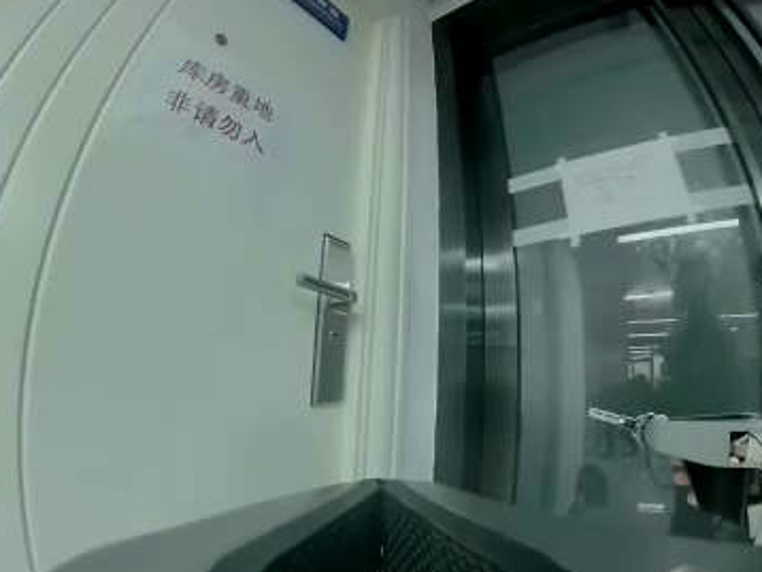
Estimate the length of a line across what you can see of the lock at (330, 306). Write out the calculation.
Physical size ≈ 33.0 cm
Opposite edges: (326, 234), (337, 402)
Apparent size = √((337 - 326)² + (402 - 234)²) = 168 px
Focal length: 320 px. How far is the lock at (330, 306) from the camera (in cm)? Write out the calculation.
Depth = focal length × physical size / apparent size = 320 × 33.0 / 168 = 62.9 cm
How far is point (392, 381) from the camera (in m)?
0.657
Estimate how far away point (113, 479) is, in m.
0.311
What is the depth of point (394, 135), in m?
0.759
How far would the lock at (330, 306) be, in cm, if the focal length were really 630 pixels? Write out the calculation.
Depth = focal length × physical size / apparent size = 630 × 33.0 / 168 = 123.8 cm
